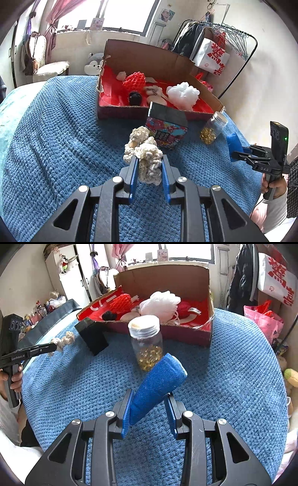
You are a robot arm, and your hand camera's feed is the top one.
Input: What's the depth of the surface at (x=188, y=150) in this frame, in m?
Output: 0.229
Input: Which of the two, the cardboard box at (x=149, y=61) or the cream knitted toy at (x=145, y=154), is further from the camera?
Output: cardboard box
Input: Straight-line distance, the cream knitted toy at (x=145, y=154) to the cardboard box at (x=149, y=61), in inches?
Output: 15.7
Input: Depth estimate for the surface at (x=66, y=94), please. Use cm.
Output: 22.4
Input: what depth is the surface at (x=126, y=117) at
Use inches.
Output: 8.9
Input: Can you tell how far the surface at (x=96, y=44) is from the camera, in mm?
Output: 1297
